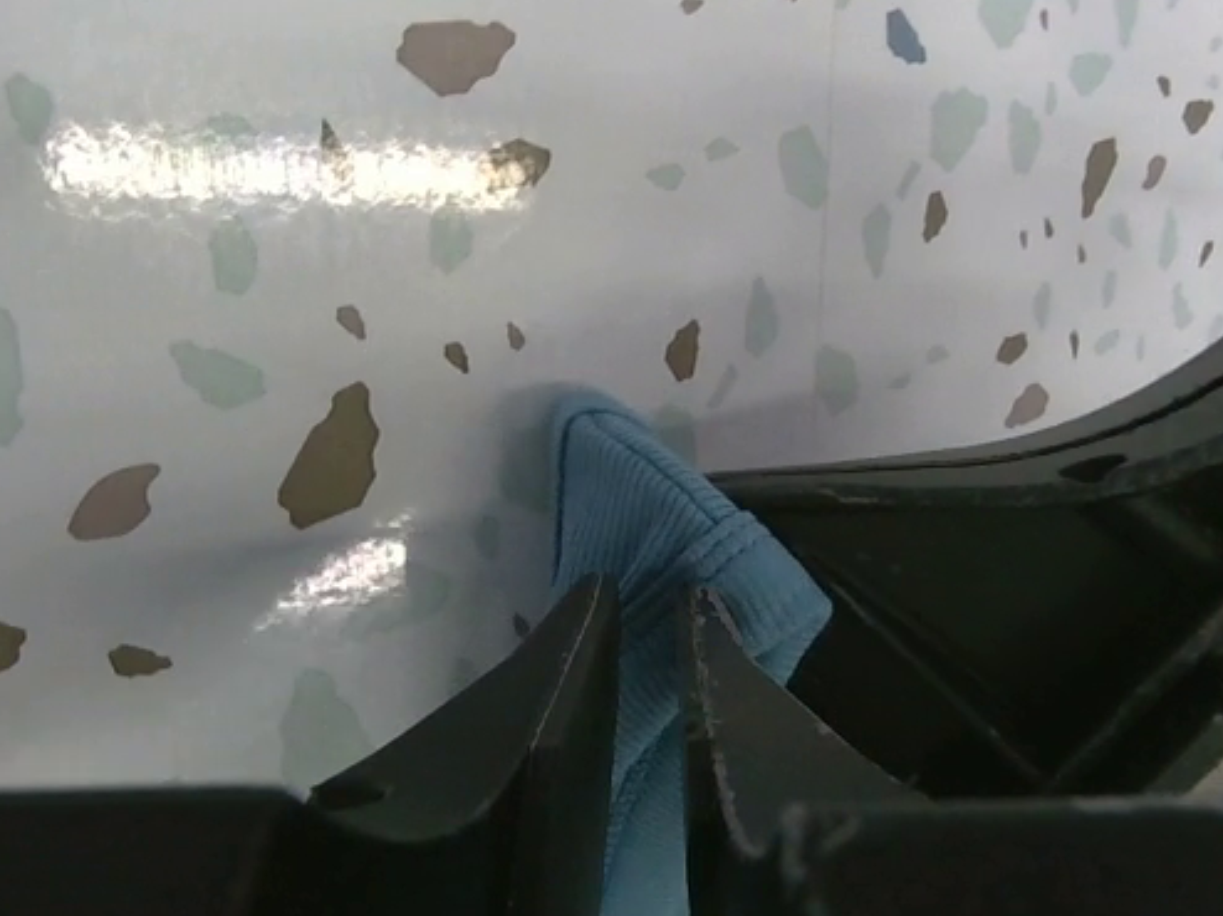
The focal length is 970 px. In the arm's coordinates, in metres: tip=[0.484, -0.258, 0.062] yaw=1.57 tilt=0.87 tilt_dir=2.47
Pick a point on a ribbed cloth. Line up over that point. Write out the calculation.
Ribbed cloth: at (642, 516)
Where the gripper would land: (597, 571)
Error right in the picture ~ 0.005 m
Error up in the picture ~ 0.010 m
Picture right, in the arm's axes = (cos(yaw), sin(yaw)) = (cos(1.57), sin(1.57)) = (0.001, 1.000)
Picture up, in the arm's axes = (-sin(yaw), cos(yaw)) = (-1.000, 0.001)
Move = error right * picture right + error up * picture up = 0.005 * (0.001, 1.000) + 0.010 * (-1.000, 0.001) = (-0.010, 0.005) m
Goal = tip + move = (0.484, -0.258) + (-0.010, 0.005) = (0.474, -0.253) m
Length of the move = sqrt((-0.010)**2 + 0.005**2) = 0.011 m
Already lined up (within 0.02 m)? 0.011 < 0.02, so yes
